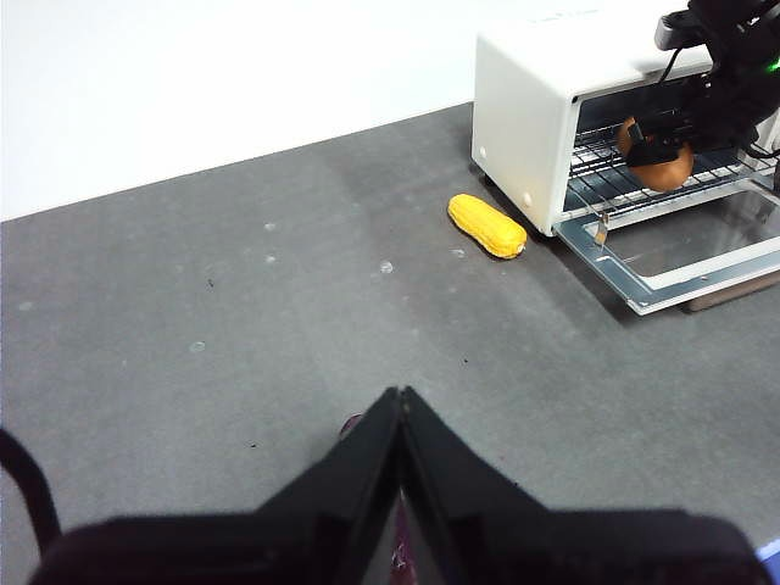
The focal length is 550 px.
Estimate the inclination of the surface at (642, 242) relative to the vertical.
about 89°
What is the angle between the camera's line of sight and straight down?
about 47°
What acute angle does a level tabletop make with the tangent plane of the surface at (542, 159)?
about 89°
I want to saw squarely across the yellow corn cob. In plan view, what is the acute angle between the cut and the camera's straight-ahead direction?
about 58°
